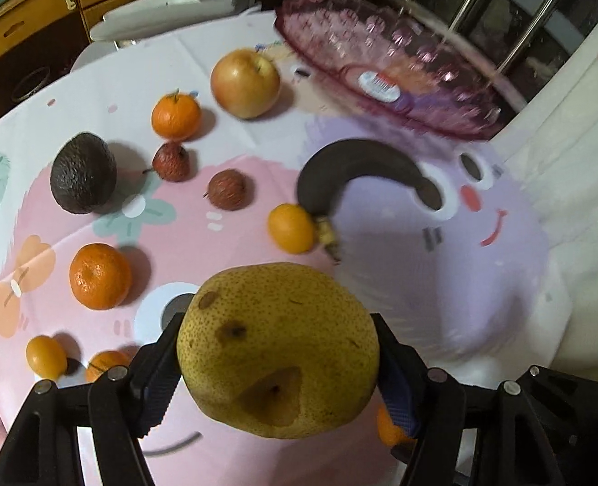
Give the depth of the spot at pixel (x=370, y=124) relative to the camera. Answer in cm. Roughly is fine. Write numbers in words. Twenty-eight centimetres.
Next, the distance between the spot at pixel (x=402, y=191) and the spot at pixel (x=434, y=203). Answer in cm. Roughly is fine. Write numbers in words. Four centimetres.
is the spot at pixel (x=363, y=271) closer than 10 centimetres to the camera No.
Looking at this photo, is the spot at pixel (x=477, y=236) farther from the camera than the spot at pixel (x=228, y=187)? Yes.
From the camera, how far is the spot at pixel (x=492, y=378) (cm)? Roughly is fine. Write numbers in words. Twenty-one centimetres.
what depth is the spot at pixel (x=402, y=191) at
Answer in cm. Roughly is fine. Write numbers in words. Twenty-five centimetres.
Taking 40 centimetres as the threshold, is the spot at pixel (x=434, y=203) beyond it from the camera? No.
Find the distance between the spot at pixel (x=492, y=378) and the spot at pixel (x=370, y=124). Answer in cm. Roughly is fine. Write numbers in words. Thirty centimetres.
